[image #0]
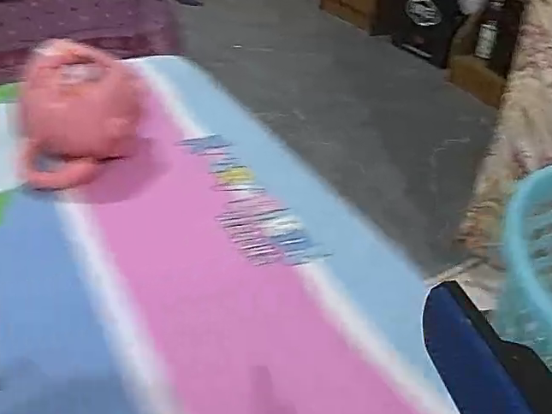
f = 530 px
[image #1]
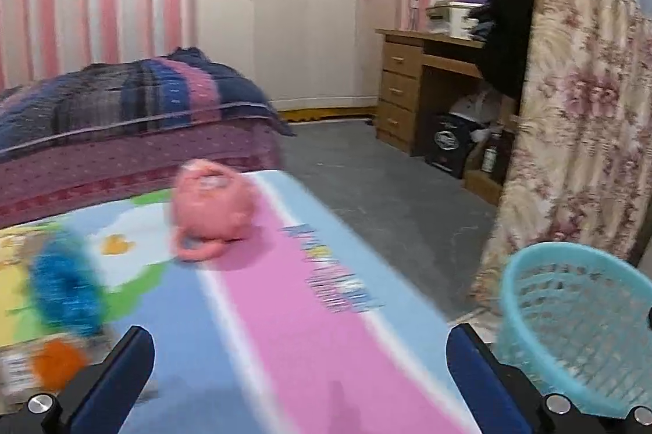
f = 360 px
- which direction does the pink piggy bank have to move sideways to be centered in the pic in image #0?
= right
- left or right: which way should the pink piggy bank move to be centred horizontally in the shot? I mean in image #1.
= right
